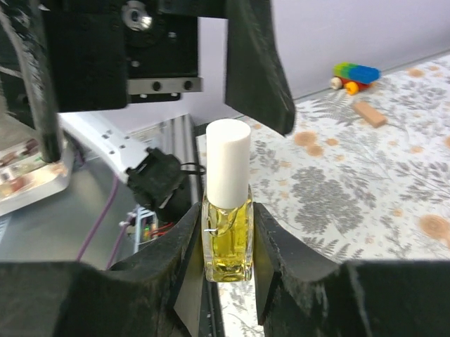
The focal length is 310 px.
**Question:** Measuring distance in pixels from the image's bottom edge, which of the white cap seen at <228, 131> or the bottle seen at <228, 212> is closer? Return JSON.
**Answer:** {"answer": "the bottle"}

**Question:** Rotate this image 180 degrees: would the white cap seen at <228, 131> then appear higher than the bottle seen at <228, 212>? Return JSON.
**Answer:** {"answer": "no"}

